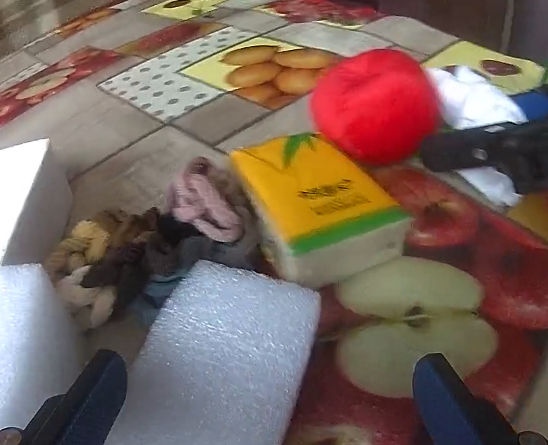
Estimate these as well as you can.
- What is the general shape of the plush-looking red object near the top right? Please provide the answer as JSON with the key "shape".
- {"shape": "round"}
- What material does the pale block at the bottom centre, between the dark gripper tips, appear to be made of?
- It appears to be made of plastic foam.
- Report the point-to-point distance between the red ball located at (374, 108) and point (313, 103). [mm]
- The actual distance between the red ball located at (374, 108) and point (313, 103) is close to 34 mm.
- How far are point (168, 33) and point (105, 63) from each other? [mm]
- A string stretched from point (168, 33) to point (105, 63) would measure 81 mm.
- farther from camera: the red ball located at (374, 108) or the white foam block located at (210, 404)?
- Between the red ball located at (374, 108) and the white foam block located at (210, 404), the greater distance from the camera belongs to the red ball.
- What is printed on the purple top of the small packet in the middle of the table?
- The top of the packet is yellow-orange rather than purple, and it bears dark printed lettering and a green leaf-like design.
